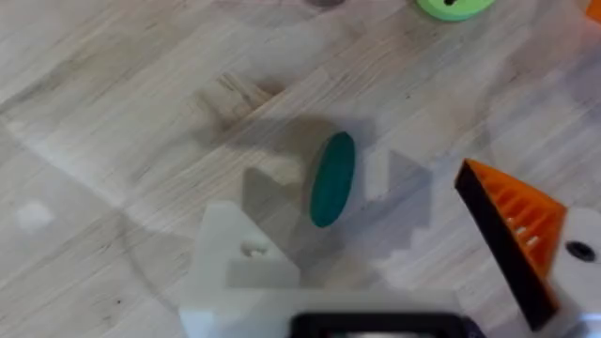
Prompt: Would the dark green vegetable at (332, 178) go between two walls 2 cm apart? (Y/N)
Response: N

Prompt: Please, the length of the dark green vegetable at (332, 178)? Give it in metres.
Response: 0.092 m

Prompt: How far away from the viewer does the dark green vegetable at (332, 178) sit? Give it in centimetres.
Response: 31.0 cm

